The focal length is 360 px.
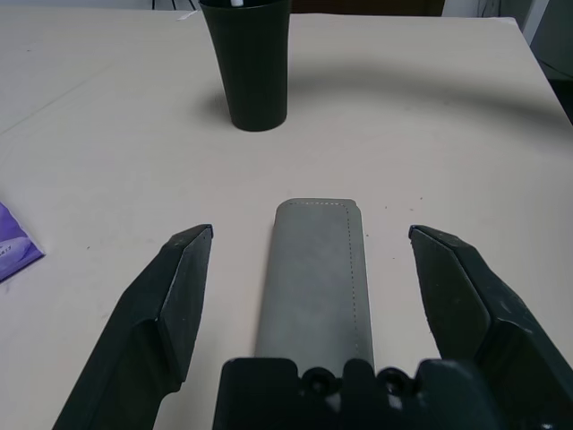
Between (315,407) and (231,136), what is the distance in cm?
32.6

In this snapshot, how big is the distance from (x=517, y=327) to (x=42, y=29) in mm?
887

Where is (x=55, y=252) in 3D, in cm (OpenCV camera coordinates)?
(-16.9, 2.7, 25.4)

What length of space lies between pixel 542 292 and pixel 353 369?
20.2 centimetres

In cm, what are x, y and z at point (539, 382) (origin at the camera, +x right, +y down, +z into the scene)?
(4.9, 3.2, 6.8)

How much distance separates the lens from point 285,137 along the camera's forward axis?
1.143 ft

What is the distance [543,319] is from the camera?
7.63 inches

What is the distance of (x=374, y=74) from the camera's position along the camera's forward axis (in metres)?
0.441

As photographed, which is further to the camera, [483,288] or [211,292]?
[211,292]

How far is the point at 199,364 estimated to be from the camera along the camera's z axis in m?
0.189

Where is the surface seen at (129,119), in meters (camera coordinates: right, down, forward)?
(-0.178, -0.108, 0.393)

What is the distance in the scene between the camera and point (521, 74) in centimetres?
42.0

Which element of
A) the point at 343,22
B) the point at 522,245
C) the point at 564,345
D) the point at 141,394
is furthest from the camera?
the point at 343,22

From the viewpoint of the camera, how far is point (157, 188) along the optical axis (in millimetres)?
301

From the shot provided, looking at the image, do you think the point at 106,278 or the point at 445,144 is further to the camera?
the point at 445,144

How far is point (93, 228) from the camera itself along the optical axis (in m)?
0.270

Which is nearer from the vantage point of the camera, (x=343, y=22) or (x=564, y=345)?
(x=564, y=345)

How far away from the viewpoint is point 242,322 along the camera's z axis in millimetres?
205

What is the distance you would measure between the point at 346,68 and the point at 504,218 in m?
0.296

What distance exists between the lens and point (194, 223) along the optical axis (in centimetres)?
26.8

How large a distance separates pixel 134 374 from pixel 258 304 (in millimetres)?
143

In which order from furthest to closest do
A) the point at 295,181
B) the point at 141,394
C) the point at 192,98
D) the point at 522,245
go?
1. the point at 192,98
2. the point at 295,181
3. the point at 522,245
4. the point at 141,394

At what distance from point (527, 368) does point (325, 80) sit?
418mm
